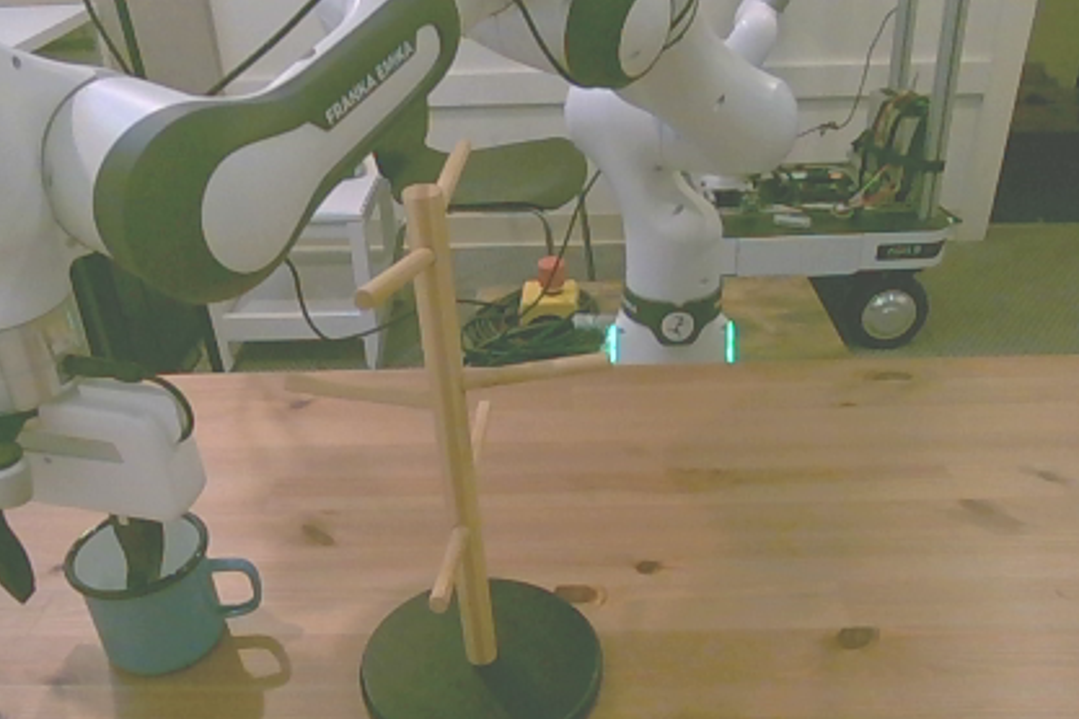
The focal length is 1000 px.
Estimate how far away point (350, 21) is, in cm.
55.1
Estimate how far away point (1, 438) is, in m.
0.56
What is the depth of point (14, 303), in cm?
49.9
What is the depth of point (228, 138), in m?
0.47
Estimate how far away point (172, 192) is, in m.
0.46
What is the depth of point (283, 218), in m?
0.50
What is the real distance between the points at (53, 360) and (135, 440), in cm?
5.9
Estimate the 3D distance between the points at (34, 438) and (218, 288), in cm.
15.2
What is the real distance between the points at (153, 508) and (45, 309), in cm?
12.3
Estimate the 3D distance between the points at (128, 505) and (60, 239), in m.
0.15
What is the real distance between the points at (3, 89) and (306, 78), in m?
0.14
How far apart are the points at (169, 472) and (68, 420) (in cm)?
5.9
